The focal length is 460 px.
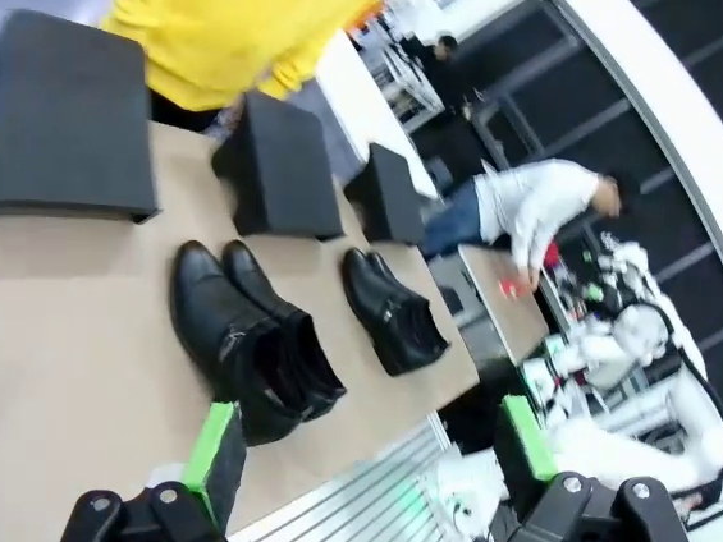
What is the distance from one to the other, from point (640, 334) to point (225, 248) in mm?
1032

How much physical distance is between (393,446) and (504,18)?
501.5 cm

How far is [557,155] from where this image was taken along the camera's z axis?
4311 millimetres

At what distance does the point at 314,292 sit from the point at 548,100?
174.84 inches

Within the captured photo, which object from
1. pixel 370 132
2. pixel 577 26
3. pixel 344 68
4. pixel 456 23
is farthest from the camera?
pixel 456 23

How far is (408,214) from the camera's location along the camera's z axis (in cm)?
115.3

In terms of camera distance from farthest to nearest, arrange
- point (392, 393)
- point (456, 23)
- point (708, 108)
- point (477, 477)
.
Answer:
point (456, 23), point (708, 108), point (477, 477), point (392, 393)

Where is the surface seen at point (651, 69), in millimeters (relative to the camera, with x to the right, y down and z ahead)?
(2725, -1929, 3488)

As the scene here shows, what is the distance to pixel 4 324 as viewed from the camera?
1.144 ft

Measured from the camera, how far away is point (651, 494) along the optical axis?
8.4 cm

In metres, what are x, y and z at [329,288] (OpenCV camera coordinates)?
(-0.059, 0.032, 0.848)

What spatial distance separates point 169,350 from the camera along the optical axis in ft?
1.652

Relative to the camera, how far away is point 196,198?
67.1 centimetres

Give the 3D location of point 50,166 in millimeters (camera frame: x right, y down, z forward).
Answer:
(-317, -108, 391)

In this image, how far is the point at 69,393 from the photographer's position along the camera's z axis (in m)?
0.377

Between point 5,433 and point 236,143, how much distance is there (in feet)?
1.804

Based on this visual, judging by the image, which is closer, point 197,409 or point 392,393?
point 197,409

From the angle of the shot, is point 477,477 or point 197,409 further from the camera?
point 477,477

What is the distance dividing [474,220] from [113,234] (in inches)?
83.43

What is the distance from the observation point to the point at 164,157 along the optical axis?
2.129 feet

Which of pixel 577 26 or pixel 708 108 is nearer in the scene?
pixel 708 108

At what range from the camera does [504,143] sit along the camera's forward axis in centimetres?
466.1

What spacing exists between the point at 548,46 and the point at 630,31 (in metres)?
0.932
